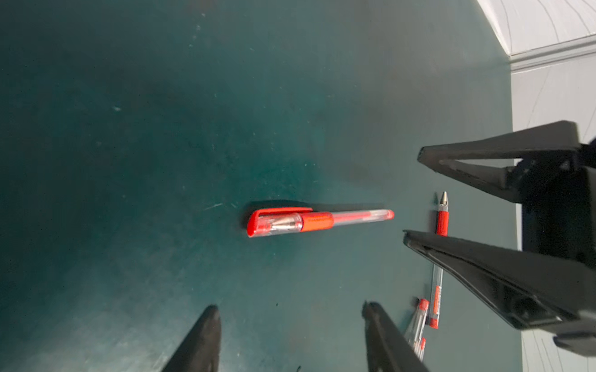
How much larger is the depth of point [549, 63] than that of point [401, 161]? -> 0.378 m
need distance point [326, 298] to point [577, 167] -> 0.162 m
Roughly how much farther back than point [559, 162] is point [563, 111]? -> 0.481 m
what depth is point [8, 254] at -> 0.099 m
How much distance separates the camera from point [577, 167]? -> 0.166 m
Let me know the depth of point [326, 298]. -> 0.215 m
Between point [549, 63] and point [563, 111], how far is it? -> 0.111 m
